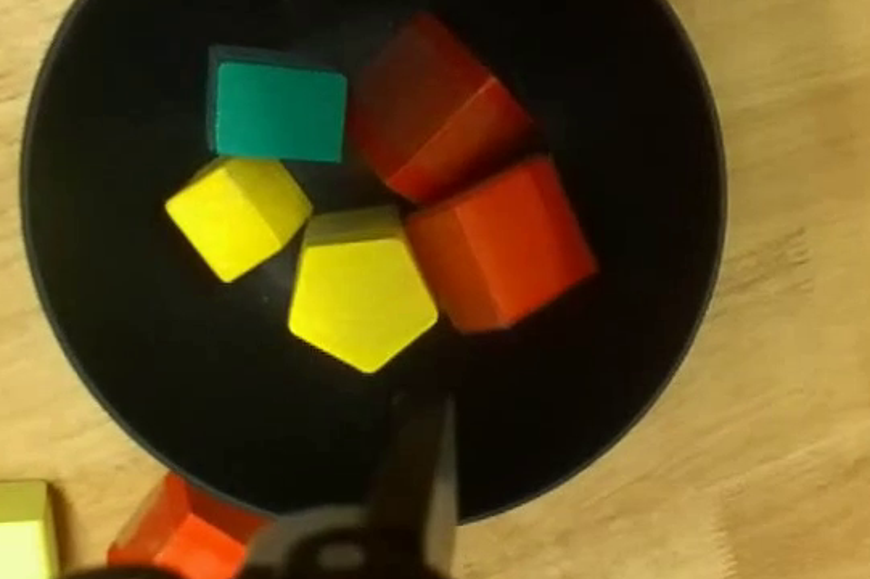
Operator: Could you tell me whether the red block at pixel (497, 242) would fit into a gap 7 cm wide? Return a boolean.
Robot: True
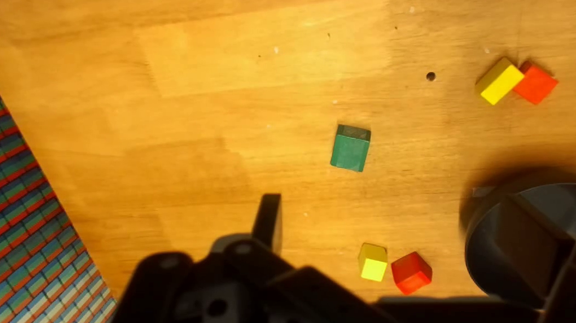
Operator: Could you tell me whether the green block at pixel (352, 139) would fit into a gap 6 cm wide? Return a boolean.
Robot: True
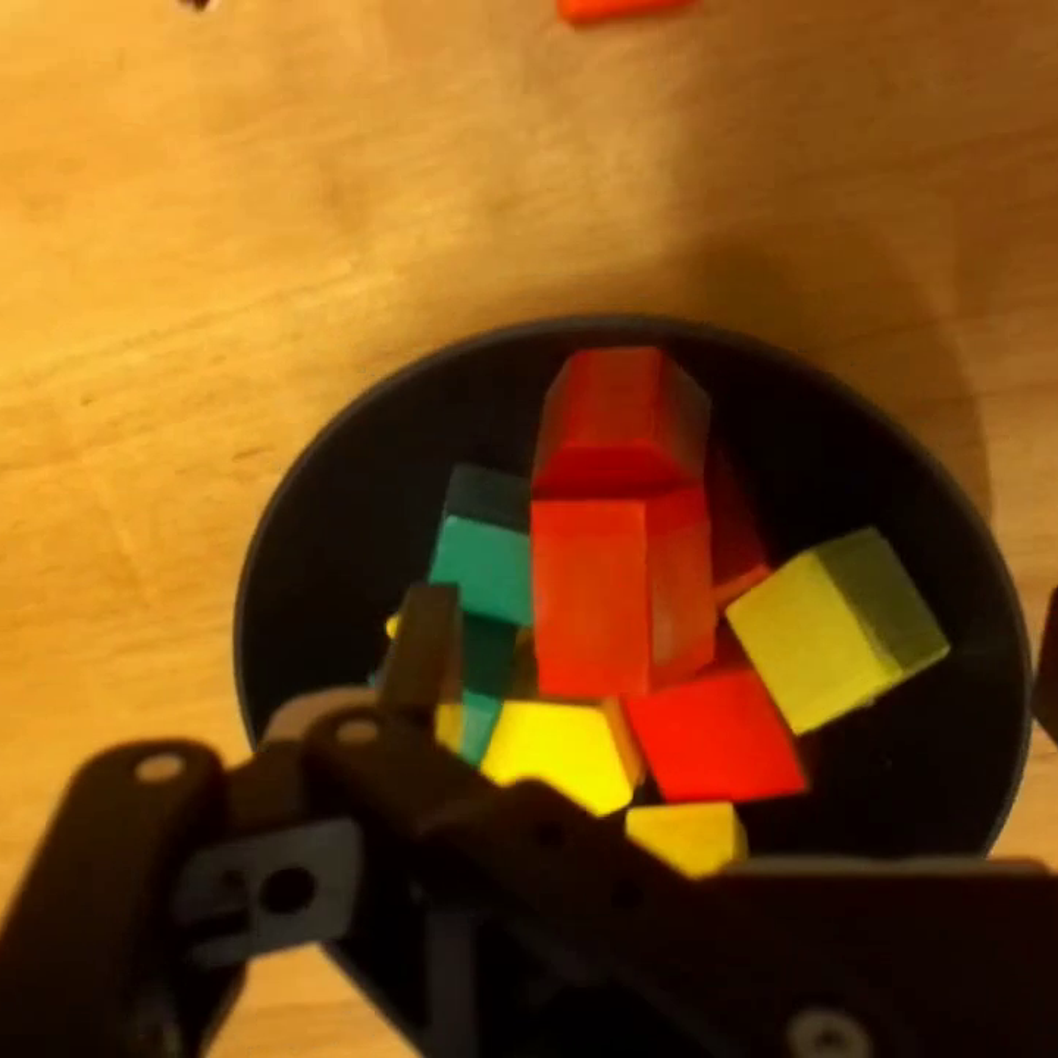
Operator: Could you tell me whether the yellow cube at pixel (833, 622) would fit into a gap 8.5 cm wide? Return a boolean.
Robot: True
